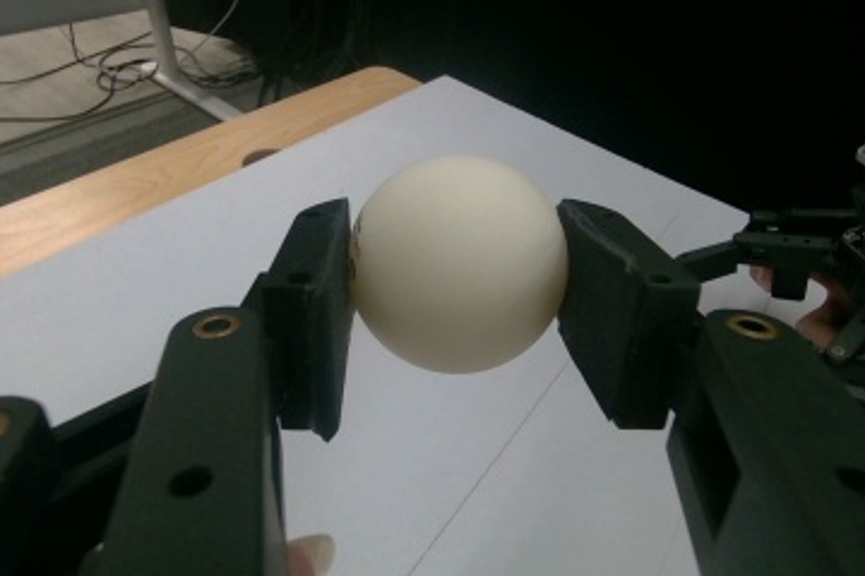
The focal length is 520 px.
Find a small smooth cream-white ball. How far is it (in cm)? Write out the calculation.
Pixel: (457, 246)
Edges: (458, 157), (458, 373)
Size in the image = 373 - 157 = 216 px
Actual size ~ 4.5 cm
Distance from the camera = focal length * actual size / size in the image = 520 * 4.5 / 216 = 10.8 cm
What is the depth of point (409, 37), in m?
1.569
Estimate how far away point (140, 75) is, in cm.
191.4
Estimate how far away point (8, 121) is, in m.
1.606
